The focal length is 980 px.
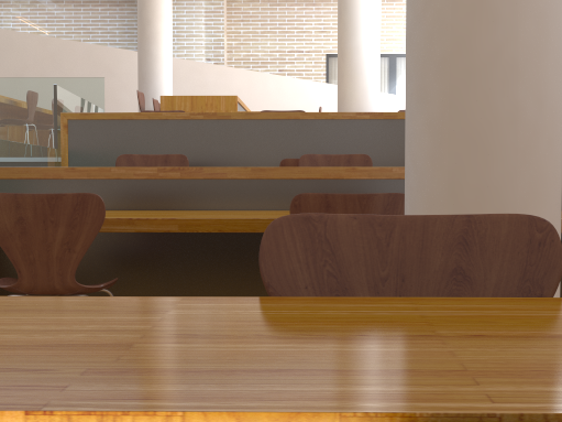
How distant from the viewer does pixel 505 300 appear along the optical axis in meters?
1.02

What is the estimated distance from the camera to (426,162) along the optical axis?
8.50 ft

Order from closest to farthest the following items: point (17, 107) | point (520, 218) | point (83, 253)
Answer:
point (520, 218) < point (83, 253) < point (17, 107)

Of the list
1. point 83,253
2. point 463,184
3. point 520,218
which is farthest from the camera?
point 83,253

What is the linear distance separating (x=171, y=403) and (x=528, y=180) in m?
2.09

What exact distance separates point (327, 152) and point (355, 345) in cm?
615

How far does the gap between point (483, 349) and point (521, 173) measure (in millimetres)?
1854

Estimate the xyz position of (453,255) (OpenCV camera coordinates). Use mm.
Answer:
(224, 57, 1262)

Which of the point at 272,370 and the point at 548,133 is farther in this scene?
the point at 548,133

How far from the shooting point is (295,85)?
13847 mm

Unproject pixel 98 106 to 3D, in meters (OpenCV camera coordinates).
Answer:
(-1.76, -1.00, 9.46)

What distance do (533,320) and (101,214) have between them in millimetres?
2339

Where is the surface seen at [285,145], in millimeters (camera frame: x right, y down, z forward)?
(32, -455, 6876)

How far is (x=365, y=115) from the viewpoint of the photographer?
6844 mm

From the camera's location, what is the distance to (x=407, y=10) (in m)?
2.68

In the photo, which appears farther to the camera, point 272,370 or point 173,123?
point 173,123

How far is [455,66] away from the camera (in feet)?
8.27

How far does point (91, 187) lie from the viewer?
4083 millimetres

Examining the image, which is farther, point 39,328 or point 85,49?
point 85,49

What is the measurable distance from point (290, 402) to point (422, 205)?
2.08 m

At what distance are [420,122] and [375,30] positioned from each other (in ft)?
23.7

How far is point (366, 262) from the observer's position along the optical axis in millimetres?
1265

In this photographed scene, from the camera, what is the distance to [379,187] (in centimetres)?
405
